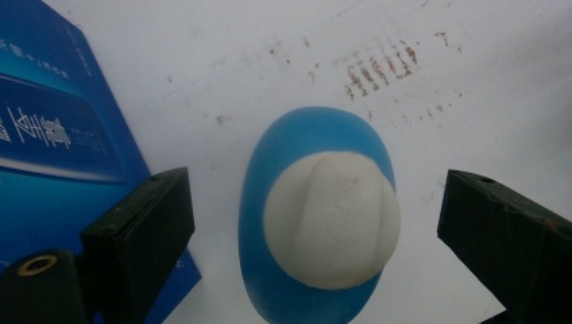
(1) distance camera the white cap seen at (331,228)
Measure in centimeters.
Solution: approx. 6.0cm
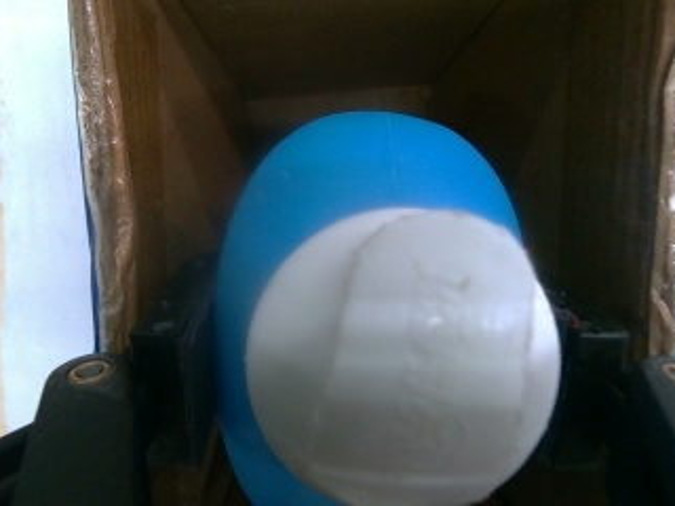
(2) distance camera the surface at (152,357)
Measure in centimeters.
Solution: approx. 6.6cm
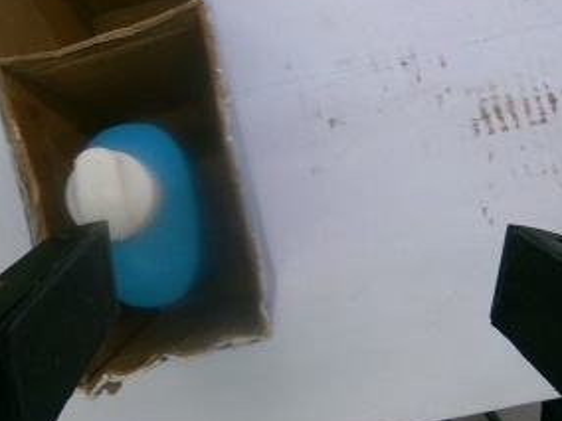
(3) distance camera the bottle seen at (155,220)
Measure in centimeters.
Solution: approx. 16.8cm
